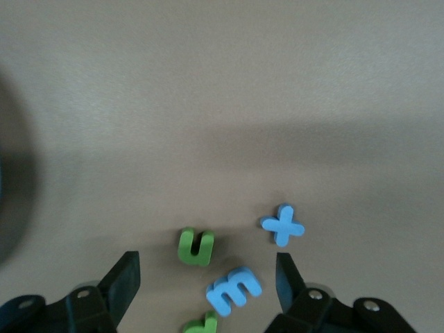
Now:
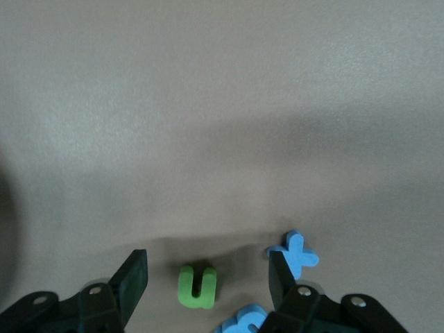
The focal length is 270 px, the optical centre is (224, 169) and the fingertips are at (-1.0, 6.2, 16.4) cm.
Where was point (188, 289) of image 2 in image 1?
[188, 247]
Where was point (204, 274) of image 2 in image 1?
[203, 235]
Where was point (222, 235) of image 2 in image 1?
[220, 208]
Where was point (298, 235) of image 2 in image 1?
[289, 207]
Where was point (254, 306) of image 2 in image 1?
[244, 267]
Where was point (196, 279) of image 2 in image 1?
[196, 239]
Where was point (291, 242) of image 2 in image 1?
[282, 213]
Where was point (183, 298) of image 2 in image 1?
[182, 256]
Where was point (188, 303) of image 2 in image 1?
[186, 260]
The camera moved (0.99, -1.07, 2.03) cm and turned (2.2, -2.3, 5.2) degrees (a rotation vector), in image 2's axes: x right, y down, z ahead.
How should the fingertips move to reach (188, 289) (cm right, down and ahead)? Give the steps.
In image 1: (188, 247)
Lens distortion: small
Without the rotation = (188, 247) rotated by (-2.2, 2.3, -5.2) degrees = (206, 261)
Disparity in y = 261 - 289 = -28 px
Pixels from centre = 261 - 169 = 92 px
Depth = (focal length × move down - pixels from centre × move ahead) / disparity = (270 × (-1.07) - 92 × 2.03) / (-28) = (-288.9 - 186.76) / (-28) = -475.66 / (-28) = 17.0 cm
Right of the camera = (x - centre x) × depth / focal length = (188 - 224) × 17.0 / 270 = -2.3 cm
Down from the camera = (y - centre y) × depth / focal length = (289 - 169) × 17.0 / 270 = 7.6 cm
Offset = (right, down, depth) - fingertips = (-2.3, 7.6, 17.0) - (-1.0, 6.2, 16.4) = (-1.3, 1.4, 0.6) cm
Would the fingertips close on that exact spot? maybe
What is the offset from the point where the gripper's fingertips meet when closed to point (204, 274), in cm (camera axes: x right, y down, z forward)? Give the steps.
In image 1: (203, 235)
Lens distortion: small
Without the rotation = (203, 235) rotated by (-2.2, 2.3, -5.2) degrees = (220, 247)
Disparity in y = 247 - 274 = -27 px
Pixels from centre = 247 - 169 = 78 px
Depth = (focal length × move down - pixels from centre × move ahead) / disparity = (270 × (-1.07) - 78 × 2.03) / (-27) = (-288.9 - 158.34) / (-27) = -447.24 / (-27) = 16.6 cm
Right of the camera = (x - centre x) × depth / focal length = (204 - 224) × 16.6 / 270 = -1.2 cm
Down from the camera = (y - centre y) × depth / focal length = (274 - 169) × 16.6 / 270 = 6.5 cm
Offset = (right, down, depth) - fingertips = (-1.2, 6.5, 16.6) - (-1.0, 6.2, 16.4) = (-0.2, 0.3, 0.2) cm
Would the fingertips close on that exact spot? yes
